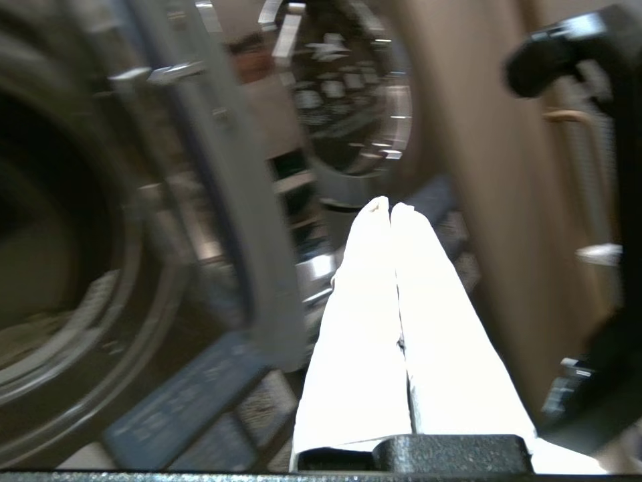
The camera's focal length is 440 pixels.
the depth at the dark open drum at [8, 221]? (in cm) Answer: 57.0 cm
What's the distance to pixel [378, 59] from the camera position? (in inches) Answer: 37.7 in
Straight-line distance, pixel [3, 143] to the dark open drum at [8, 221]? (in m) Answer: 0.095 m
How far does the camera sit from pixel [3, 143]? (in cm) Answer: 56.4 cm
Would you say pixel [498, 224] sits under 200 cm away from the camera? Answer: yes
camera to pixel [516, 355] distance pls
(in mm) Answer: 1366 mm
